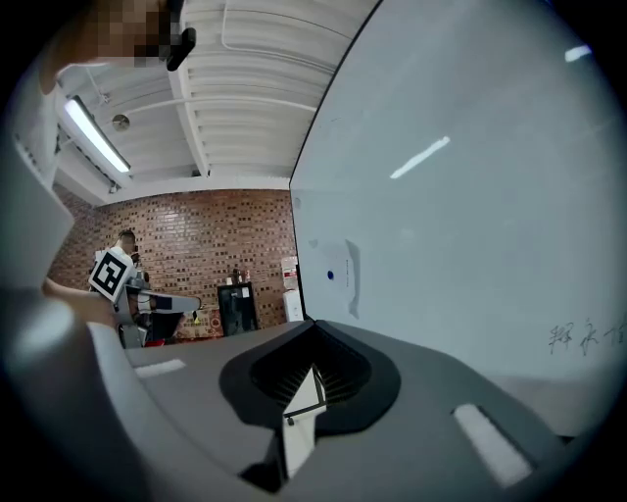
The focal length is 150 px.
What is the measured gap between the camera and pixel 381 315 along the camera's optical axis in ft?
0.953

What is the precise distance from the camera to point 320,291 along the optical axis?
0.614 metres

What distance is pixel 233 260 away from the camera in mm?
1929

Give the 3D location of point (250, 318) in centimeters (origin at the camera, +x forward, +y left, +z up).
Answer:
(149.1, 71.9, -77.6)

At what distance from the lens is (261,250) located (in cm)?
209.0

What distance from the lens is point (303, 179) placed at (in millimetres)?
695

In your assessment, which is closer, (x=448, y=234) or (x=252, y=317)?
(x=448, y=234)

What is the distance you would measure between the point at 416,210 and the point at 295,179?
0.765 m

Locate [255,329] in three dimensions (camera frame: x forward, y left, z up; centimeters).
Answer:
(148.0, 66.9, -91.4)

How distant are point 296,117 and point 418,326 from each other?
2.086m

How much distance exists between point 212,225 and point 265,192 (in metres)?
0.954

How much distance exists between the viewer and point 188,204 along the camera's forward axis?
176.9 centimetres

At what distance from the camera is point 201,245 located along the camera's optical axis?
5.853ft

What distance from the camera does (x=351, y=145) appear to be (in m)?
0.327

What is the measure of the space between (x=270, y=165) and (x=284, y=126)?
0.767m

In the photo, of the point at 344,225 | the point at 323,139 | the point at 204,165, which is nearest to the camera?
the point at 344,225

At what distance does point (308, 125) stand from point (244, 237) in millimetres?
1734

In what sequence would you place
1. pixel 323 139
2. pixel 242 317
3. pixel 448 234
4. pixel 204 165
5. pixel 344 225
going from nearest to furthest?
pixel 448 234
pixel 344 225
pixel 323 139
pixel 242 317
pixel 204 165

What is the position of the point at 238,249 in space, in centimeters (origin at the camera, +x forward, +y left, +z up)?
(197.3, 108.4, -1.2)

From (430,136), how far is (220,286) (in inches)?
72.76

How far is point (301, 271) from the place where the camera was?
2.874 feet

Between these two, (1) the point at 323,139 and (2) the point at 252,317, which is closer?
(1) the point at 323,139

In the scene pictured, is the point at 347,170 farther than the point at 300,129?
No
